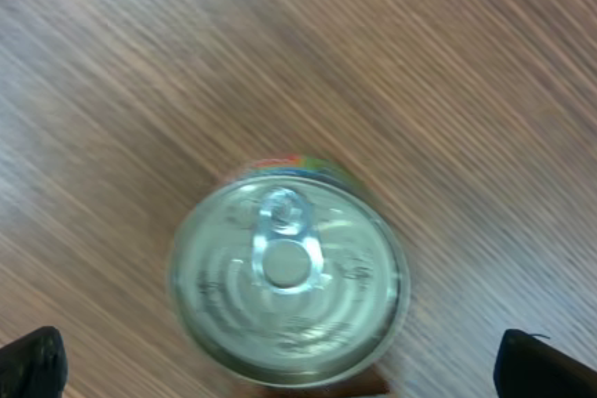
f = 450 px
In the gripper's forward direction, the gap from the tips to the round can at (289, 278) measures 48 mm.
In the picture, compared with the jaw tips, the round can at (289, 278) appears higher.
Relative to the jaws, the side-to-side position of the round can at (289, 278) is 3 mm to the right.
